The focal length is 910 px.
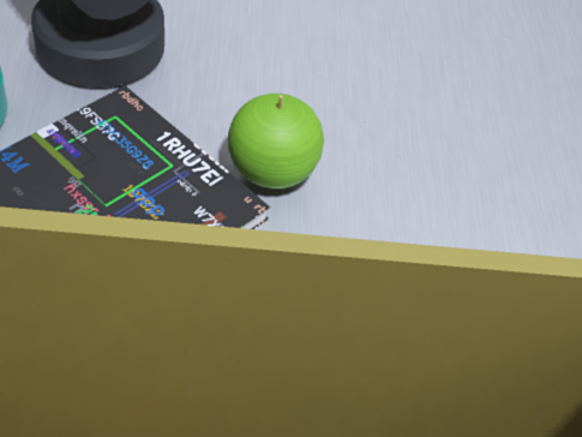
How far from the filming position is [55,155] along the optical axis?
613 mm

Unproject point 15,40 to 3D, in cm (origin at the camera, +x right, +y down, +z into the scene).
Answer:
(-21.4, -13.8, 70.4)

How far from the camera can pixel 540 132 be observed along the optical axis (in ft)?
2.273

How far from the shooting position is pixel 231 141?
604 millimetres

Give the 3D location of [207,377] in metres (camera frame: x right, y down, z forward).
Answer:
(-0.035, 0.066, 0.381)

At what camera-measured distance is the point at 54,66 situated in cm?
66.8

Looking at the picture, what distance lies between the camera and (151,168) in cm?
61.3

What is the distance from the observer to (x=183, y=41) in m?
0.722

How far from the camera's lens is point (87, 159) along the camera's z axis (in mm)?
613

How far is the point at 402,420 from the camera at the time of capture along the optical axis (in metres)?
0.403

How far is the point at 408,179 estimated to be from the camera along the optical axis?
648 mm

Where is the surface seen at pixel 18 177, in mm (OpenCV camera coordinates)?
(-179, -27, 597)
